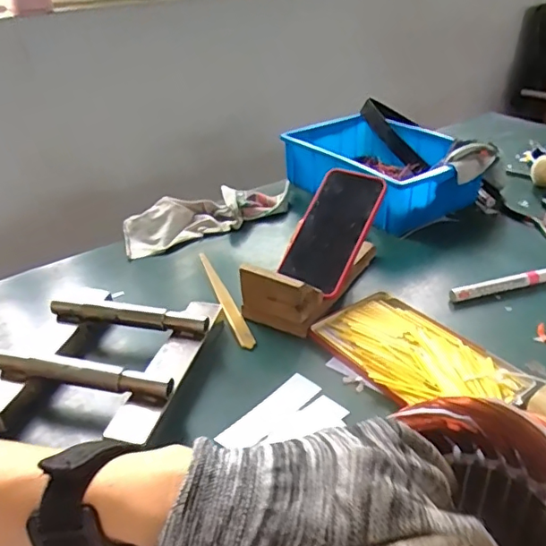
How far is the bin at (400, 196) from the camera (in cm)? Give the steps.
Edge pixels: (280, 135), (475, 200)
Real size parallel to the image plane ≈ 33.6 cm
Size in pixels = √((475 - 280)² + (200 - 135)²) = 206 px
Focal length ≈ 540 px
Distance = focal length × real size / size in pixels = 540 × 33.6 / 206 = 88.1 cm
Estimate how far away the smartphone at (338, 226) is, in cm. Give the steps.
Edge pixels: (360, 173), (306, 284)
Real size parallel to the image plane ≈ 14.7 cm
Size in pixels = √((360 - 306)² + (284 - 173)²) = 123 px
Distance = focal length × real size / size in pixels = 540 × 14.7 / 123 = 64.5 cm
